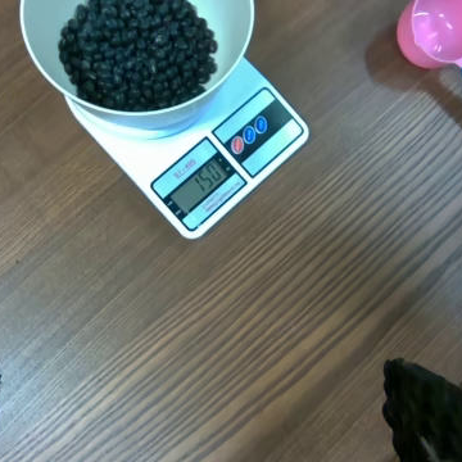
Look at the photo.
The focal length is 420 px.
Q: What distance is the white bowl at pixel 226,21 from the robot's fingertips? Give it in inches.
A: 12.7 inches
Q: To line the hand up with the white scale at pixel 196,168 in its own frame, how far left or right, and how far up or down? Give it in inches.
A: 0.1 inches to the left and 1.5 inches down
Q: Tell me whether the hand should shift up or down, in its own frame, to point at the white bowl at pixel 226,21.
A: up
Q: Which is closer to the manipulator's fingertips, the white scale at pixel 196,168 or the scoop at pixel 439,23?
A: the white scale
